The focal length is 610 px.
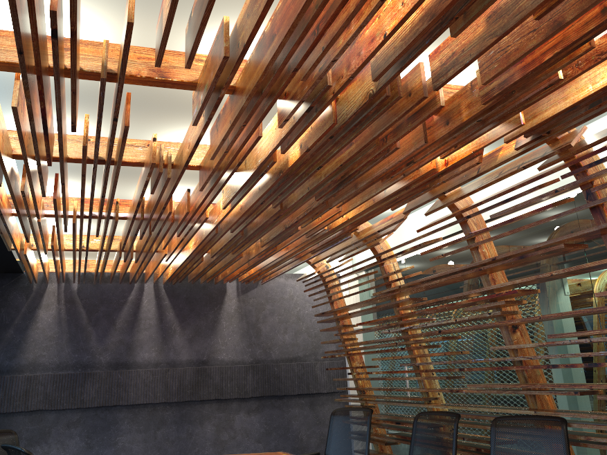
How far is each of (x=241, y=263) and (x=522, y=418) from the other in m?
4.03

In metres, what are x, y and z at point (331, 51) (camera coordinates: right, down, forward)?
(0.13, -0.79, 2.67)

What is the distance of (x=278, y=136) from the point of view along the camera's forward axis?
12.0ft

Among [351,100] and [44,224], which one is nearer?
[351,100]

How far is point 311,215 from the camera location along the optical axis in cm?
546

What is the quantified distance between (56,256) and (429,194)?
4.39m

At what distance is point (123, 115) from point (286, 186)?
4.85ft

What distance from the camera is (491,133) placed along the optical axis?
380cm

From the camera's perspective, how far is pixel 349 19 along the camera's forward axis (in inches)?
92.2

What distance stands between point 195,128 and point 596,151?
240 cm

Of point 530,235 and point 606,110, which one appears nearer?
point 606,110

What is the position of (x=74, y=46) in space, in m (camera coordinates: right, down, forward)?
(-0.95, -0.74, 2.43)

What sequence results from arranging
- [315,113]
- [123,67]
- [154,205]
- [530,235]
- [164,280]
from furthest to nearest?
[164,280] > [530,235] > [154,205] > [315,113] > [123,67]

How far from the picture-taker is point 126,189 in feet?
21.7

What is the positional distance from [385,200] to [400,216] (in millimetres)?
607

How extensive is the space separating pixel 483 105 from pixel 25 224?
4151 mm

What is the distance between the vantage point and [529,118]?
3.67m

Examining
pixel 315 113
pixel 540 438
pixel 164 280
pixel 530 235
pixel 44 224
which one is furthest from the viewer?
pixel 164 280

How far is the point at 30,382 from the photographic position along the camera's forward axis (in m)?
8.29

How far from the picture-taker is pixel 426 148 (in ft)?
12.8

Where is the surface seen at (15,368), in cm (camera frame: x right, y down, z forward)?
(-380, 184, 827)

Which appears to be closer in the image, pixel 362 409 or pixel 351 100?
pixel 351 100

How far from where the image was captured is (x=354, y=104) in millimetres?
3262
